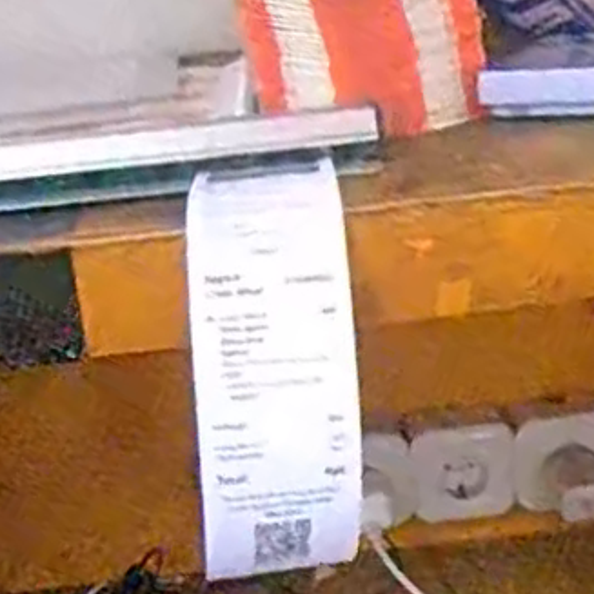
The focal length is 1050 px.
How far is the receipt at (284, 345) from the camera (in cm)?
39.1
